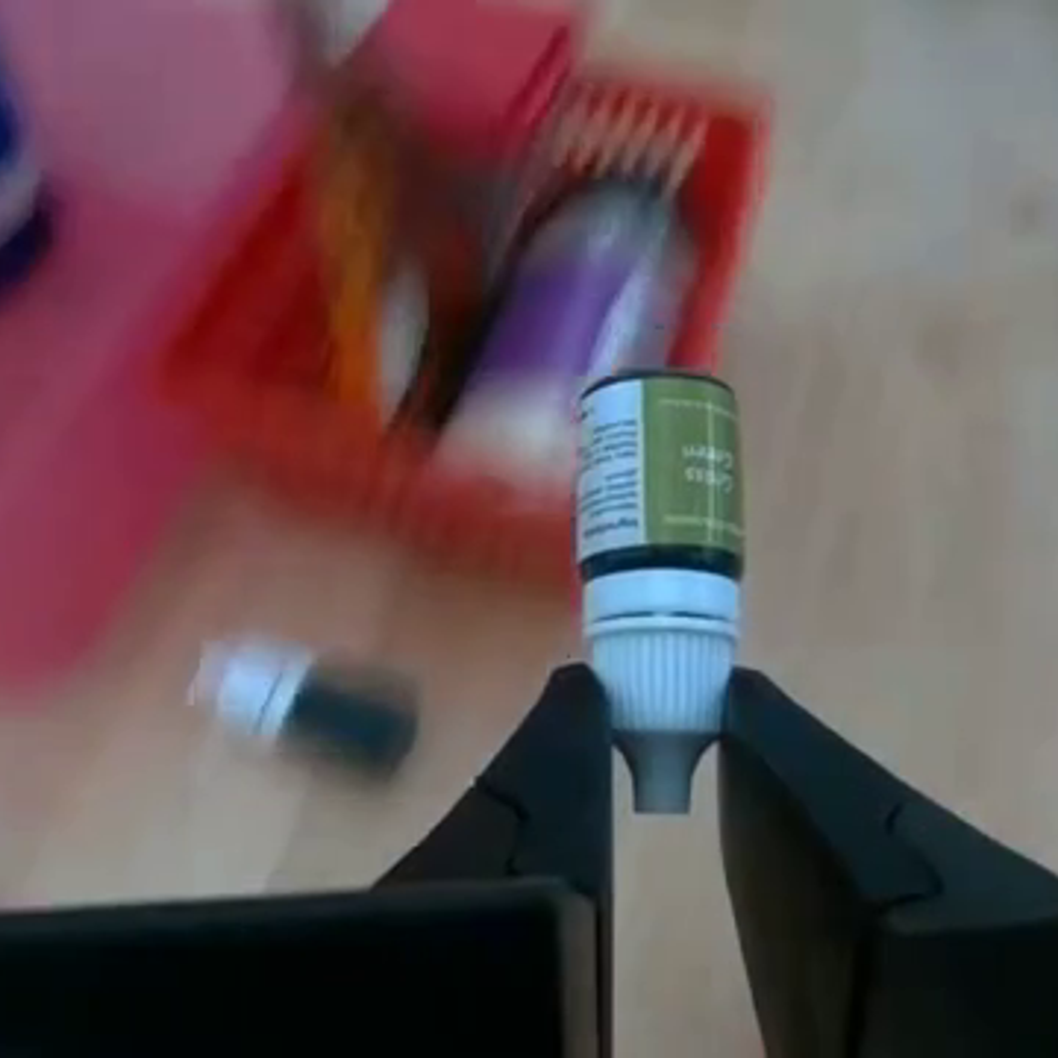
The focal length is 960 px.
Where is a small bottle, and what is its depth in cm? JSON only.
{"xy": [659, 474], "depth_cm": 10.3}
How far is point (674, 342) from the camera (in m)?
0.23
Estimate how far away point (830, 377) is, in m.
0.28
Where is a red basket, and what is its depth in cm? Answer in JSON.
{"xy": [351, 468], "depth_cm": 20.7}
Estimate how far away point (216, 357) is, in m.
0.22
